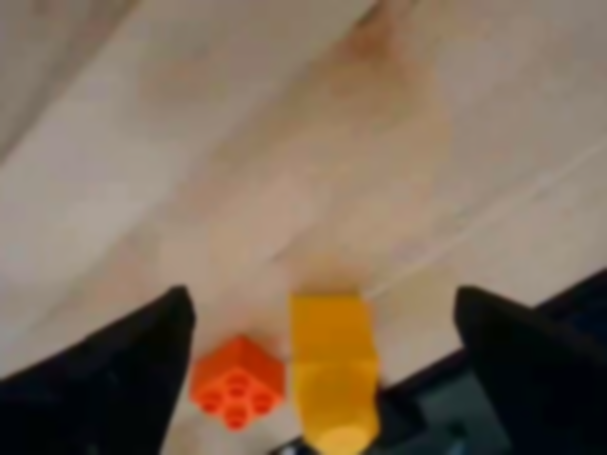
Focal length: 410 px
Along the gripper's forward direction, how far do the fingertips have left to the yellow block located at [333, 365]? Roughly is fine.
The yellow block located at [333, 365]: 0.03m.
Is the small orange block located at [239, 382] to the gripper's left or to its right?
Left for the small orange block located at [239, 382].
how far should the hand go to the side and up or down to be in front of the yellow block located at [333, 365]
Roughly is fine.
The offset is 0.00m right and 0.04m down.
